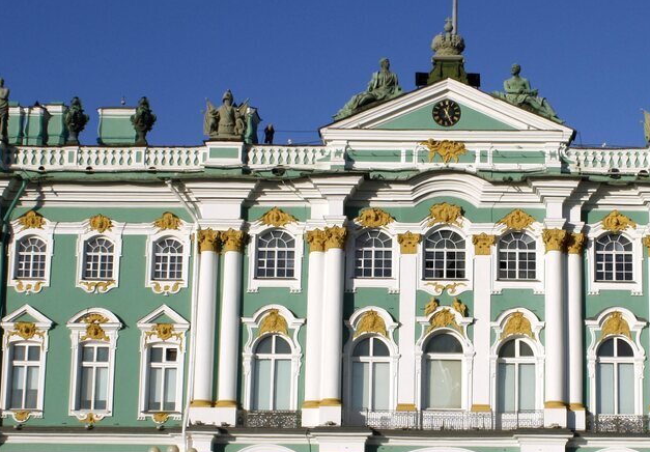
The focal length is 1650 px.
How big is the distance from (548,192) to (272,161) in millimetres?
10683

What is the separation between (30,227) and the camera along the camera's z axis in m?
63.3

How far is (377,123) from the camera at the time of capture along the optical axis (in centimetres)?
6255

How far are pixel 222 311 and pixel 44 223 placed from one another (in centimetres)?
782

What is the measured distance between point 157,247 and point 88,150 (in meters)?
4.77

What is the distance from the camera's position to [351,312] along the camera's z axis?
61.0 meters

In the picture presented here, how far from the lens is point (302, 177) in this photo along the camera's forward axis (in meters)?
61.3

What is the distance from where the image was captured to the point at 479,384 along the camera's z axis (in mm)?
59831

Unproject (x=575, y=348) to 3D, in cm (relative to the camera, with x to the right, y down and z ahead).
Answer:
(909, 446, 5950)

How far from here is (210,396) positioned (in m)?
60.2

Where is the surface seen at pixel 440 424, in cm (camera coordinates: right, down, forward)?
(413, 713, 5920)

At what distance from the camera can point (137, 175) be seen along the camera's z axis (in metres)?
63.1

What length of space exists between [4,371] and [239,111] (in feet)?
43.2

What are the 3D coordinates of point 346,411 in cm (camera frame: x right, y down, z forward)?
(79, 673, 6017)

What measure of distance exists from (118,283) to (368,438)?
11.4 meters

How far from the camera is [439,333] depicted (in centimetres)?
6077

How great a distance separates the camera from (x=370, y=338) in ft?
200

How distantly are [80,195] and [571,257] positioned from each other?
18.7 metres
